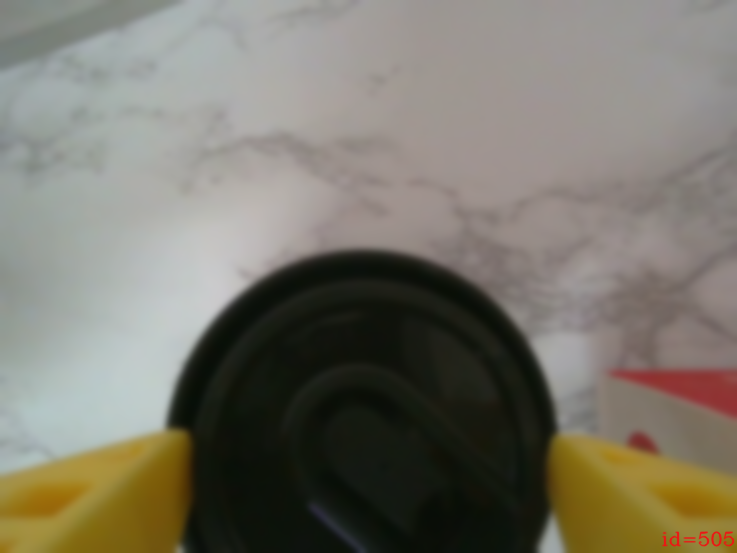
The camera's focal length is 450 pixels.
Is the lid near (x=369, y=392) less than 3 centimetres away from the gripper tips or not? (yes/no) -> Yes
